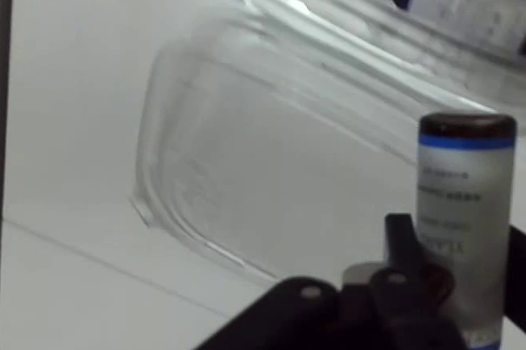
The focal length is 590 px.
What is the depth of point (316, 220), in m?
0.335
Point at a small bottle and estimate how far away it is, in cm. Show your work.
Pixel: (466, 201)
Edge pixels: (417, 239), (508, 245)
Size in the image = sqrt((508 - 417)**2 + (245 - 239)**2) = 91 px
Real size ~ 2.3 cm
Depth = focal length * real size / size in the image = 590 * 2.3 / 91 = 14.9 cm
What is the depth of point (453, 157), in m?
0.141
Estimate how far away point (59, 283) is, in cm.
40.9
